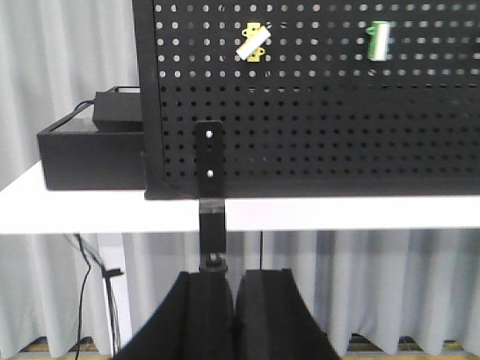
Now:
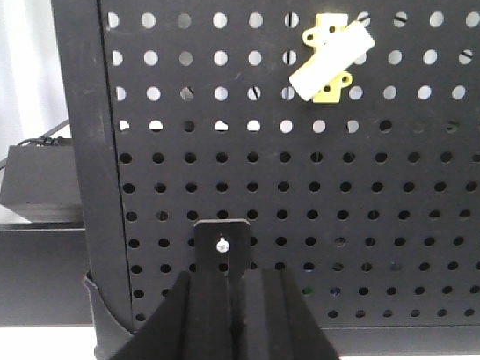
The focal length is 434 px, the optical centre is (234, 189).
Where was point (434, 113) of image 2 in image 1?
[303, 67]
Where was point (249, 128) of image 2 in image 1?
[220, 74]
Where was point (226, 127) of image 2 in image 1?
[210, 74]
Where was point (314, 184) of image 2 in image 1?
[251, 102]
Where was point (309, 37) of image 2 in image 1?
[245, 32]
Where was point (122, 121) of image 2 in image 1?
[162, 71]
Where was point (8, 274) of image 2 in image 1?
[97, 158]
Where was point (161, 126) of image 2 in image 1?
[179, 73]
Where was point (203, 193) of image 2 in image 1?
[199, 107]
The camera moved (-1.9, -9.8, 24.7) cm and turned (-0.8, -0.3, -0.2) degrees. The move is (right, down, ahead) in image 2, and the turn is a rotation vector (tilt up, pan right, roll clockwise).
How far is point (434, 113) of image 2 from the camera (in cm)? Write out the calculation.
Match in image 1: (303, 67)
Lens distortion: small
Corrected for the turn = (303, 67) rotated by (0.8, 0.3, 0.2) degrees = (306, 61)
Shift in x = 306 - 434 = -128 px
Pixels from centre = 306 - 234 = 72 px
Depth = (focal length * move right - pixels from centre * move ahead) / shift = (434 * (-1.9) - 72 * 24.7) / (-128) = (-824.6 - 1778.4) / (-128) = -2603 / (-128) = 20.3 cm
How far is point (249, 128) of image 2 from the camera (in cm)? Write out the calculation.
Match in image 1: (220, 74)
Lens distortion: small
Corrected for the turn = (220, 74) rotated by (0.8, 0.3, 0.2) degrees = (223, 67)
Shift in y = 67 - 128 = -61 px
Pixels from centre = 67 - 189 = -122 px
Depth = (focal length * move down - pixels from centre * move ahead) / shift = (434 * (-9.8) - (-122) * 24.7) / (-61) = (-4253.2 - (-3013.4)) / (-61) = -1239.8 / (-61) = 20.3 cm
